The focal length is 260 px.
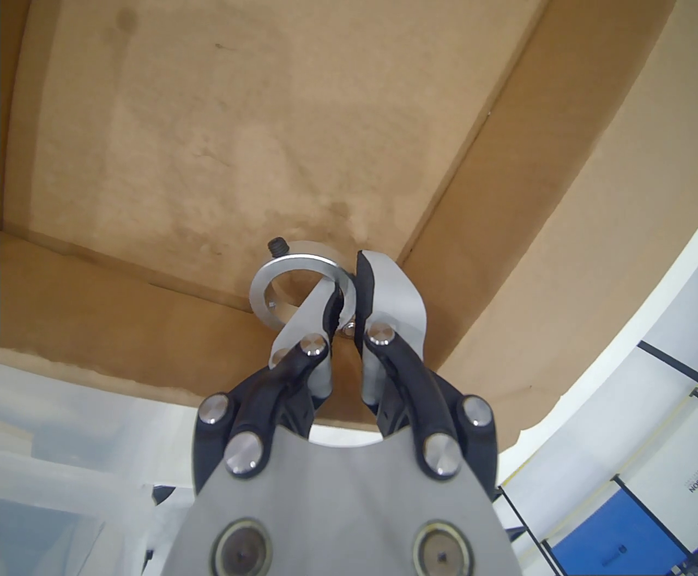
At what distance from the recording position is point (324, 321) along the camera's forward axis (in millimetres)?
98

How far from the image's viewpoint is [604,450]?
2.121 meters

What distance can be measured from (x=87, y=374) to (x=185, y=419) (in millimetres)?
127

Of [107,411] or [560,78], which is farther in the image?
[107,411]

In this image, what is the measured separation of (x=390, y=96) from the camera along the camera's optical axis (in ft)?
0.398

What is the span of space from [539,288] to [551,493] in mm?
3404

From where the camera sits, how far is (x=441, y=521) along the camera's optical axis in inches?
1.87

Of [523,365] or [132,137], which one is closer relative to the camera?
[132,137]

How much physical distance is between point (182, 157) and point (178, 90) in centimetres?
2.7

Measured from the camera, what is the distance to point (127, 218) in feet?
0.395

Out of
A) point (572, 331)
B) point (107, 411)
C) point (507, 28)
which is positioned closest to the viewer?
point (507, 28)

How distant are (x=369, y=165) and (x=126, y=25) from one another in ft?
0.380

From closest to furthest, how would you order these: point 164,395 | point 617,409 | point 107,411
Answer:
1. point 164,395
2. point 107,411
3. point 617,409

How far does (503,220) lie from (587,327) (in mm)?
199

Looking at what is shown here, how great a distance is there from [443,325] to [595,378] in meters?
0.303

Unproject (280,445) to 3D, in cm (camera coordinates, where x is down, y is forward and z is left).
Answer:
(4.0, 6.0, 1.6)

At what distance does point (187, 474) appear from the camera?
20.7cm

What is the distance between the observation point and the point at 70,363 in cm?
7.9

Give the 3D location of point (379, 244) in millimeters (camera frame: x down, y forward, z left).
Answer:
(-20, 154, -18)

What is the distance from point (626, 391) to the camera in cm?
179.2

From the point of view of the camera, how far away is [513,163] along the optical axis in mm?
111

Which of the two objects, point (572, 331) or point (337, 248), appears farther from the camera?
point (572, 331)

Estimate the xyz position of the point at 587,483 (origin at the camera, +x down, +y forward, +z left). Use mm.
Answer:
(2025, 2323, -2356)
